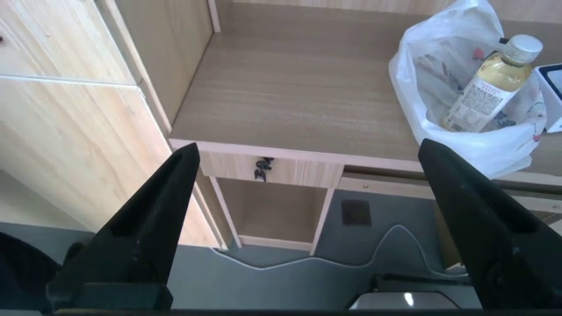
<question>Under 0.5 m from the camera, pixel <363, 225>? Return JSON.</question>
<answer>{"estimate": false}</answer>
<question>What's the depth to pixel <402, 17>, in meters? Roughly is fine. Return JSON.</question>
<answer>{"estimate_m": 0.74}</answer>
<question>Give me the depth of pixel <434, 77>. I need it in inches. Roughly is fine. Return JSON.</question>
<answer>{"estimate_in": 23}</answer>
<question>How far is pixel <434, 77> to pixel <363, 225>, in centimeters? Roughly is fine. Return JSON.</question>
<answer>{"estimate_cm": 71}</answer>
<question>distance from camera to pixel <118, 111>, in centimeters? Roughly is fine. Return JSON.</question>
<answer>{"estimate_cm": 47}</answer>
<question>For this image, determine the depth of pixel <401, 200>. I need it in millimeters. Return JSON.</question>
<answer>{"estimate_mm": 1233}</answer>
